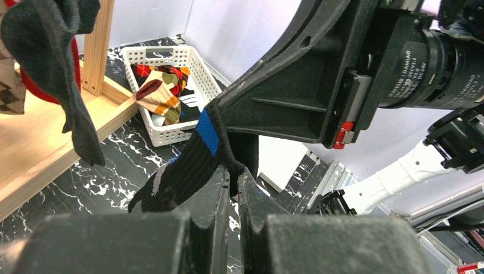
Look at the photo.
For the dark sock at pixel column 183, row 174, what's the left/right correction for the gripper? left by 1.4 inches
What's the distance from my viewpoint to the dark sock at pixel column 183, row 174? 6.7 inches
